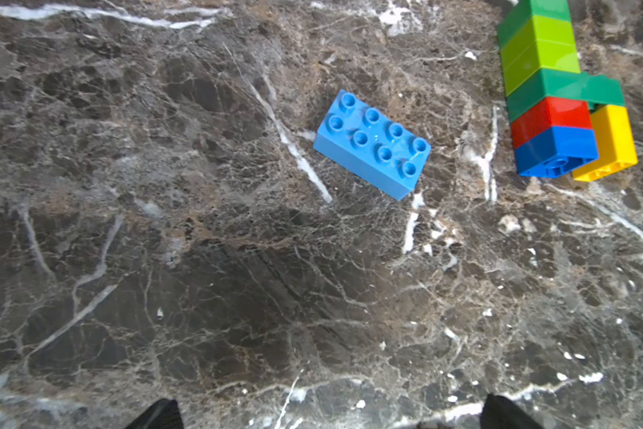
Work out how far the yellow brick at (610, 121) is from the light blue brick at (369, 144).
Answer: Between the yellow brick at (610, 121) and the light blue brick at (369, 144), the distance is 16.6 cm.
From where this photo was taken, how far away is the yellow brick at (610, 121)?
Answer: Seen from the camera, the yellow brick at (610, 121) lies at a depth of 20.5 cm.
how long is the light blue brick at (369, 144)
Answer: The longest side of the light blue brick at (369, 144) is approximately 6.1 cm.
